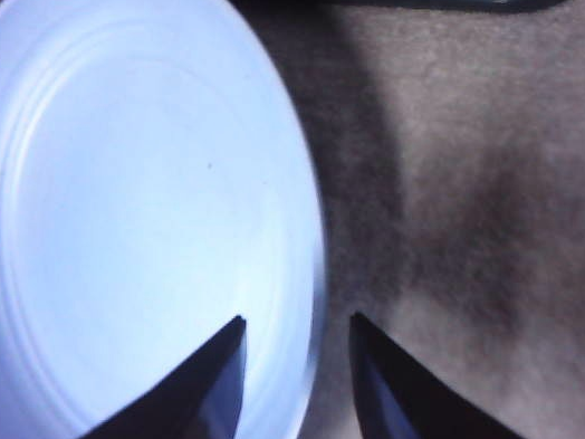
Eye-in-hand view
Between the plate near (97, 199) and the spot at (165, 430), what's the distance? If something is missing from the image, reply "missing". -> 139 mm
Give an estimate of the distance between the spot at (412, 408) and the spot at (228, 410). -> 38 mm
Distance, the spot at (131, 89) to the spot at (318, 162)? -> 79 mm
